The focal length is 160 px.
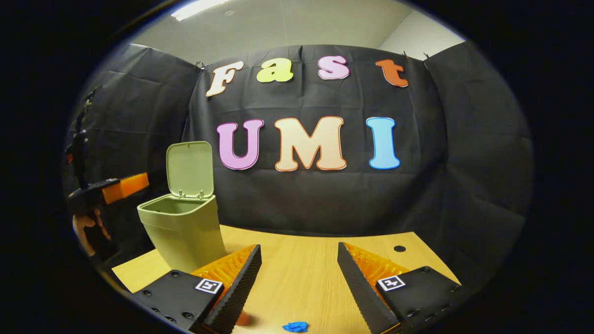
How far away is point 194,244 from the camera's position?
28.7 cm

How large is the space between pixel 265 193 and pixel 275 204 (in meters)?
0.081

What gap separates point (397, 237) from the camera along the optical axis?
21.71 inches

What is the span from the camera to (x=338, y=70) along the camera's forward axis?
2.591 feet

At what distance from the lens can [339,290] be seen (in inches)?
11.65

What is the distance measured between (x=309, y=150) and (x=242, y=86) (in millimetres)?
646

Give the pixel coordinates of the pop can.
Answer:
(243, 318)

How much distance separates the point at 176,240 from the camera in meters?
0.263

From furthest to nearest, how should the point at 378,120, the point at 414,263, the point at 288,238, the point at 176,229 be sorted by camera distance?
1. the point at 378,120
2. the point at 288,238
3. the point at 414,263
4. the point at 176,229

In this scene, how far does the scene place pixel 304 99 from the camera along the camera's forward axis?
2.634ft

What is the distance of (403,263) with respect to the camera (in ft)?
1.194

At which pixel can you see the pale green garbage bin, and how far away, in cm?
(183,232), 26.9 cm

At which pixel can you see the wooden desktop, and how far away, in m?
[299, 284], 0.331 m

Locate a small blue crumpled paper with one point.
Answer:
(295, 327)

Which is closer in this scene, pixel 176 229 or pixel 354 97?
pixel 176 229

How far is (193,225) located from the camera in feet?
0.966

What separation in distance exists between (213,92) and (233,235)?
1.037 meters

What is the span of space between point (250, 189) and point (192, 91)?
1008mm

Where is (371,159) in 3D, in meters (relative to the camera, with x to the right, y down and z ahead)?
(0.347, -0.047, 0.707)

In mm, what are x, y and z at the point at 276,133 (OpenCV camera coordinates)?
(-99, -197, 806)

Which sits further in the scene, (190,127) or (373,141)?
(190,127)
